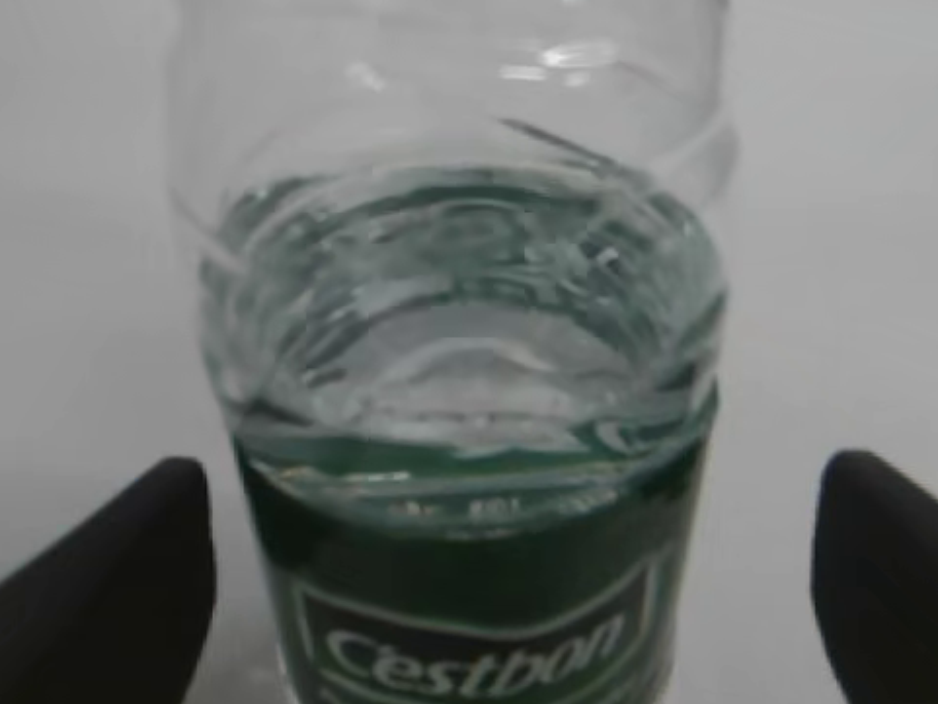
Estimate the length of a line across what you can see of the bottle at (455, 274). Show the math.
Physical span ≈ 14.8 cm
Endpoints: (194, 274), (724, 274)
Span in pixels = 724 - 194 = 530 px
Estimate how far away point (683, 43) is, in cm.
38.9
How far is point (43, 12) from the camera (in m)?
0.421
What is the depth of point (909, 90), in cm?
35.7
